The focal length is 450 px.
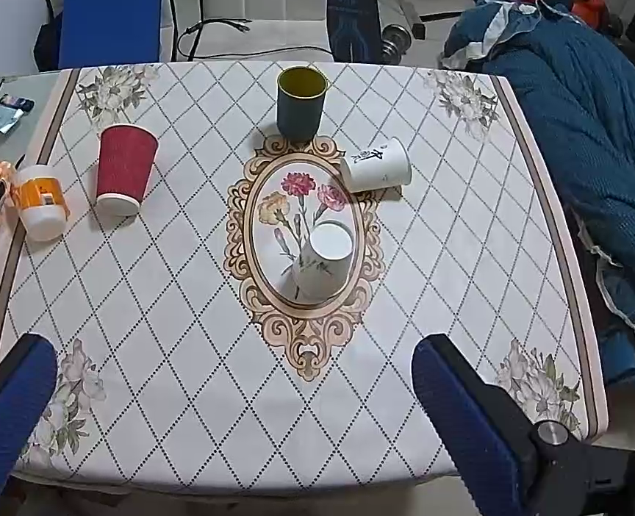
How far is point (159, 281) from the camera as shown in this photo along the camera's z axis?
58.1 cm

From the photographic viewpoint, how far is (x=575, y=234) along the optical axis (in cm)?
149.0

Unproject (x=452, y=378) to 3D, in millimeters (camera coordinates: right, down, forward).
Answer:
(34, 30, 107)

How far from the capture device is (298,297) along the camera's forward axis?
59.9 cm

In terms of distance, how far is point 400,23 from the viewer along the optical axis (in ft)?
6.927

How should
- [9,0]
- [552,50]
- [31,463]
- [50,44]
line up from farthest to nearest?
[552,50] → [50,44] → [9,0] → [31,463]

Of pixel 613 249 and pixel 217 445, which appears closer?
pixel 217 445

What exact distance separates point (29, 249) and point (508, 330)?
2.343 feet

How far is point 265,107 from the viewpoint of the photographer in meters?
0.742

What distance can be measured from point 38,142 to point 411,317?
671 mm

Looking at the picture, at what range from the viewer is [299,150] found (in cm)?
70.8

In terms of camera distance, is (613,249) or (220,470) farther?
(613,249)

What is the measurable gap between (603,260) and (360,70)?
103.5cm

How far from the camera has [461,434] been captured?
10.1 cm

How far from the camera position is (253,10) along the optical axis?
1.309 meters

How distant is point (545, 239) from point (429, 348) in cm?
68.0

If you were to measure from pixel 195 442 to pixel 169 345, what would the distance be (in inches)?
5.09

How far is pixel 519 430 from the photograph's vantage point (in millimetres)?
87

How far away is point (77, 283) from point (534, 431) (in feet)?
1.989

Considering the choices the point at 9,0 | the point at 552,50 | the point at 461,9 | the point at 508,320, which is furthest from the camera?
the point at 461,9

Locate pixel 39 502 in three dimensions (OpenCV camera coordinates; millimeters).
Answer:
(-663, 659, 871)

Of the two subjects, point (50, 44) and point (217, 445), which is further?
point (50, 44)

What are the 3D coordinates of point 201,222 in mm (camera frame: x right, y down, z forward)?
(-166, -50, 630)
